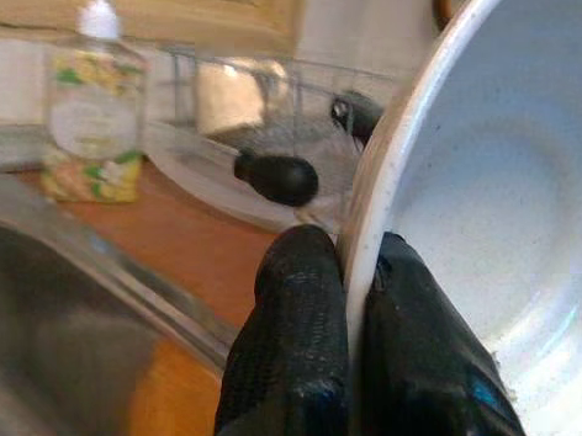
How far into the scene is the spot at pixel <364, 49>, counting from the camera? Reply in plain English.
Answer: Around 84.8 cm.
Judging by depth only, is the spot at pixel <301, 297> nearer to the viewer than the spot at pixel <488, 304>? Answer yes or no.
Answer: yes
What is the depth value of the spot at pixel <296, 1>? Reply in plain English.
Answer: 71.9 cm, roughly.
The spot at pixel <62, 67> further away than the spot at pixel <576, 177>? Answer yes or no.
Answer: yes
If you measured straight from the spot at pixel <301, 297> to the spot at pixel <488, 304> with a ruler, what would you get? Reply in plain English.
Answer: Straight line: 9.2 cm.
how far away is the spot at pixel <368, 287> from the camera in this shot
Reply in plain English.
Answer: I'd say 7.3 cm.
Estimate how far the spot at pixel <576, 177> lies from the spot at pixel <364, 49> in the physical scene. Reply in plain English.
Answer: Estimated: 76.1 cm.
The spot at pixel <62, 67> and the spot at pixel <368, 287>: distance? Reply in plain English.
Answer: 37.1 cm or so.
